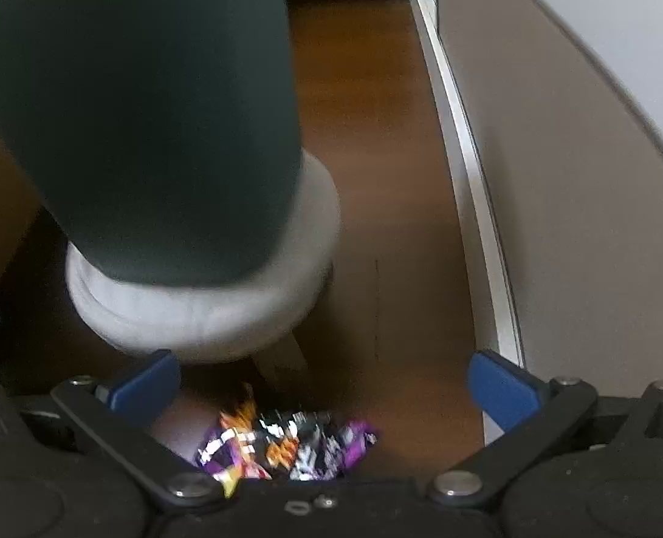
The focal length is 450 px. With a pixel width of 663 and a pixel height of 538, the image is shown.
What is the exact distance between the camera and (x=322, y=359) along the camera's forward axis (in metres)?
0.481

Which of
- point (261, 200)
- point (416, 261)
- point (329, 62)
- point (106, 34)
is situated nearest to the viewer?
point (106, 34)

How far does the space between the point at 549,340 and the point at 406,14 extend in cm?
104.4

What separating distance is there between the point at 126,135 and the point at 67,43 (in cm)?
6.7

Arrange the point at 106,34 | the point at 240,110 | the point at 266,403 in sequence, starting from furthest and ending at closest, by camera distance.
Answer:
the point at 266,403 → the point at 240,110 → the point at 106,34

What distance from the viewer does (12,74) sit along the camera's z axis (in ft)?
0.638

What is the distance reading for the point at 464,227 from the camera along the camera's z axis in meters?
0.543

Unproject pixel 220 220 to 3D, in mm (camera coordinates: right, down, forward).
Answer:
(-75, -33, 296)

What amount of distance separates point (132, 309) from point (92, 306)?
0.154 ft

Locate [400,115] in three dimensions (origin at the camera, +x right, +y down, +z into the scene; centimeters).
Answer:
(12.1, -26.7, 74.7)

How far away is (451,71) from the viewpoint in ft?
2.120

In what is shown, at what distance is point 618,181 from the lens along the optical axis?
0.553 ft

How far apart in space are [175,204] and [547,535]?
0.279 meters

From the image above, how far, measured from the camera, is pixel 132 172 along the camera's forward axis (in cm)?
25.6

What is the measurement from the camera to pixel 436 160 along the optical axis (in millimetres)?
663

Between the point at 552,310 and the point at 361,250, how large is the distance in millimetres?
323

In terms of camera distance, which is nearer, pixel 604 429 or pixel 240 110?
pixel 604 429

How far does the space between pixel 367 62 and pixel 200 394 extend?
739 mm

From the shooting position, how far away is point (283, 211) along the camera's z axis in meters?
0.343

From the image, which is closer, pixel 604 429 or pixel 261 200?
pixel 604 429

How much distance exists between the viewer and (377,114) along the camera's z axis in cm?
75.5

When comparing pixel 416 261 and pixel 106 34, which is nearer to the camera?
pixel 106 34

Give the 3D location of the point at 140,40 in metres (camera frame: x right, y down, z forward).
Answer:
(-0.094, -0.111, 0.186)
